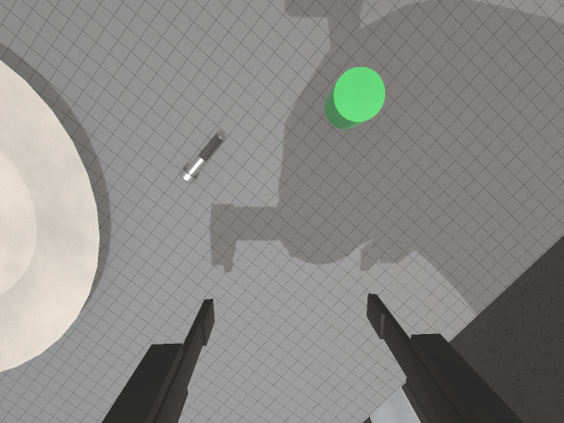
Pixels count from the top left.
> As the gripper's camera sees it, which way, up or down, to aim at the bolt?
up
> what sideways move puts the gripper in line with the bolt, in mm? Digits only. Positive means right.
-62
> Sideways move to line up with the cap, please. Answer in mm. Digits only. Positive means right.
+39
